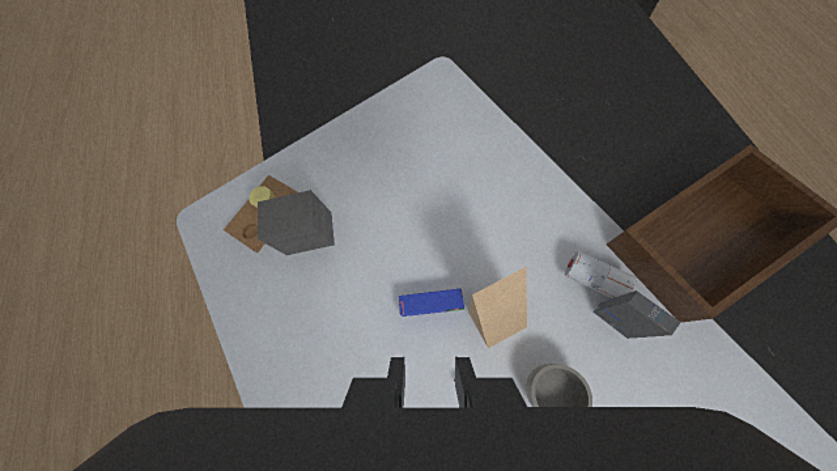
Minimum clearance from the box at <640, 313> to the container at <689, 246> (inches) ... 1.4 inches
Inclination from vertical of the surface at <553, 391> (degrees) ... 90 degrees
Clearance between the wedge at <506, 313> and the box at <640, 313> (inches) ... 2.4 inches
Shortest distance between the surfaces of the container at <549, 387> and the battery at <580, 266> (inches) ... 2.9 inches
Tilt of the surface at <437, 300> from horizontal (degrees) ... 0 degrees
